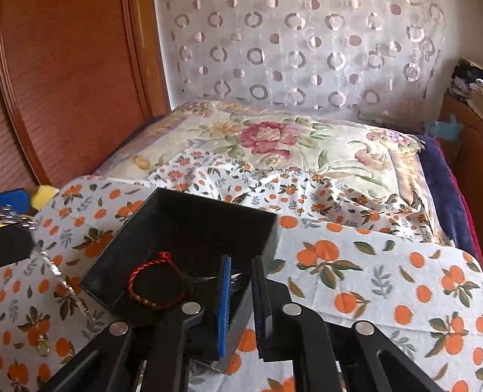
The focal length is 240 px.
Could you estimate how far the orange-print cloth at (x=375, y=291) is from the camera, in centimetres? about 18.1 cm
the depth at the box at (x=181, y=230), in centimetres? about 24.0 cm
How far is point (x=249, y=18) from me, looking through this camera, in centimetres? about 145.7 cm
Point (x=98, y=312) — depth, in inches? about 7.1 in
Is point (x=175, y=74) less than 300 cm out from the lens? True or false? true
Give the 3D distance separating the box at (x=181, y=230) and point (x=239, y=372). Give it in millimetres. about 151 mm
